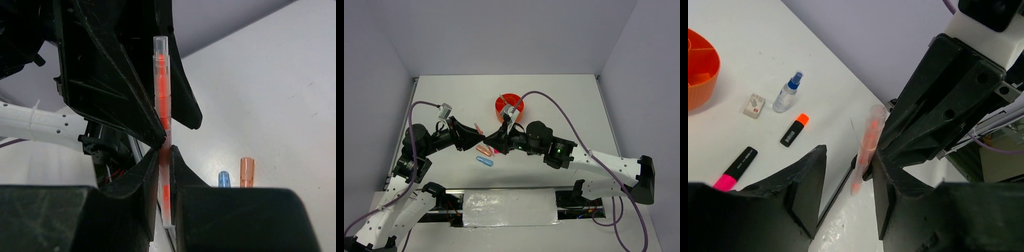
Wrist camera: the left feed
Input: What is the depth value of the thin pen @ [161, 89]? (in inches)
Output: 5.1 in
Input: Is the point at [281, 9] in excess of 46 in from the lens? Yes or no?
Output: no
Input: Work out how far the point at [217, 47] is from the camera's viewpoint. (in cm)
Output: 65.1 cm
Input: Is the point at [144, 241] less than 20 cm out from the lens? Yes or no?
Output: yes
